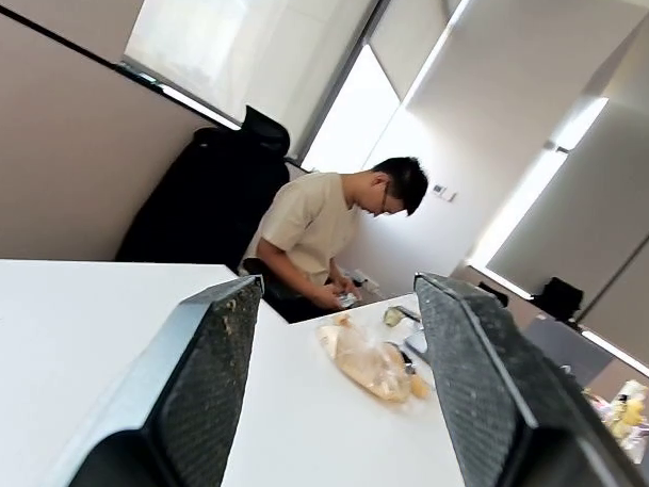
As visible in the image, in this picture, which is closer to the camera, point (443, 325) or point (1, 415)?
point (443, 325)

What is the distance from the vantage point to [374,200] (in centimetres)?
107.0

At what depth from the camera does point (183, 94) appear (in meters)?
1.251

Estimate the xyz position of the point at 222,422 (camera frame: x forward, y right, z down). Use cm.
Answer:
(6.9, -2.2, 3.9)

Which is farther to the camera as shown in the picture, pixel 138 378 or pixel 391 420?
pixel 391 420

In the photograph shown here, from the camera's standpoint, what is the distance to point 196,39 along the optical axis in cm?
119.8

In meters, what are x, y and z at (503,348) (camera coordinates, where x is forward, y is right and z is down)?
(0.058, 0.033, 0.019)

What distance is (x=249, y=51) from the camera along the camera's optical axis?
1373 millimetres

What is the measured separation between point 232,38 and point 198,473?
1518 millimetres

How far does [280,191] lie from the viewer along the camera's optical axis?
3.454 ft

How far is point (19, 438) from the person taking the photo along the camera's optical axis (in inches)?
8.92

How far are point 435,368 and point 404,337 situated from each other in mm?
810

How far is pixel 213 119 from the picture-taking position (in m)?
1.223

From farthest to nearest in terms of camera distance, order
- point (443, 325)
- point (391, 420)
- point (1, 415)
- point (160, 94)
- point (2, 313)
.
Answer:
point (160, 94) → point (391, 420) → point (2, 313) → point (1, 415) → point (443, 325)

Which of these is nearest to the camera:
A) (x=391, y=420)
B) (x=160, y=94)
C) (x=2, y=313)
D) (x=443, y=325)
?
(x=443, y=325)

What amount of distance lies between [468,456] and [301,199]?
0.980 m

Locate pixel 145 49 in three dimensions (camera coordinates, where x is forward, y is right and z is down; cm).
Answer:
(109.2, -57.5, -62.1)

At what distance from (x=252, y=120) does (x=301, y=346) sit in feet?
3.259

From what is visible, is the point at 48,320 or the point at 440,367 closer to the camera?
the point at 440,367

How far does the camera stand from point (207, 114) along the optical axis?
121.7 centimetres

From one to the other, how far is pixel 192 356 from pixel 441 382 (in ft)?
0.191

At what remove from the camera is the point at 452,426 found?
2.83 inches

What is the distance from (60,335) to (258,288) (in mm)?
343
